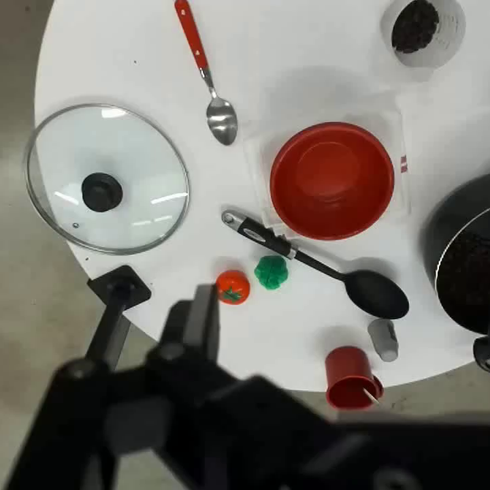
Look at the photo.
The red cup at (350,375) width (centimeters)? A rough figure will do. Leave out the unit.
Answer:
8
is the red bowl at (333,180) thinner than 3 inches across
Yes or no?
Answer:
no
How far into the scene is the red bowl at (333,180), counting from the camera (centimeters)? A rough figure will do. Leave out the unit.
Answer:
71
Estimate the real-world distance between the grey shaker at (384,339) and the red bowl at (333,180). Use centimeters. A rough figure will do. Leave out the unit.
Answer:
30
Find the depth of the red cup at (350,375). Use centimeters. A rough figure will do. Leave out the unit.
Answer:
84
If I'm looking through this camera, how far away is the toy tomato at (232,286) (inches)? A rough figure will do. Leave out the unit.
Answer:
32
